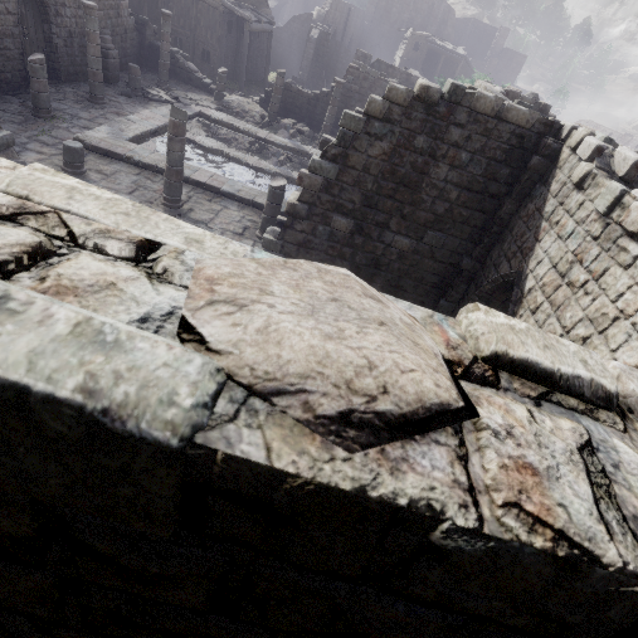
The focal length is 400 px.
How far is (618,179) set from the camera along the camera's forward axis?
22.3 feet

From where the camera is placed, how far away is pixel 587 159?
6.98 m

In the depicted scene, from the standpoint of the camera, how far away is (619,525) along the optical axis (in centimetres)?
80

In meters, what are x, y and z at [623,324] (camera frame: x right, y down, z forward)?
(4.12, 0.07, 5.12)

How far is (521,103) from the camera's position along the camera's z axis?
862 cm

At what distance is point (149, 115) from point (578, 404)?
22.9 meters

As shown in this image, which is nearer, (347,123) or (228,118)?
(347,123)

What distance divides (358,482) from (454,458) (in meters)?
0.23

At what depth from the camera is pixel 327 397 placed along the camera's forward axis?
0.79m

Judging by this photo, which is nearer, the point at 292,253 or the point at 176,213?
the point at 292,253

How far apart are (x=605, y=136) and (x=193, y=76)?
27.1 m

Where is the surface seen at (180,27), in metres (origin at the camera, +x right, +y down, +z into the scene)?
(-10.91, -23.30, 32.60)

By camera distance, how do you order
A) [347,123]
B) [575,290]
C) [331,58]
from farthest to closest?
[331,58] > [347,123] > [575,290]

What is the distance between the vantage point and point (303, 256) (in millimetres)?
11447

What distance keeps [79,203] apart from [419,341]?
97 cm

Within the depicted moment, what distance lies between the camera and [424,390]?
0.86 m

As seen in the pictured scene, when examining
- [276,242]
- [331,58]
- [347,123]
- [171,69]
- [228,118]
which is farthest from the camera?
[331,58]

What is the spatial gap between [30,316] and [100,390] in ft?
0.65

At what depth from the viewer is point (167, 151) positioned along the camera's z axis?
13395mm

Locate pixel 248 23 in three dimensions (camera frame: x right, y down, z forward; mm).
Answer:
(-5313, -22770, 31021)

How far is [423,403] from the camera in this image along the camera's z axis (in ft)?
2.79

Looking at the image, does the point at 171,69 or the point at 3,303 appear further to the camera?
the point at 171,69

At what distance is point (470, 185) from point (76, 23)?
2217 cm
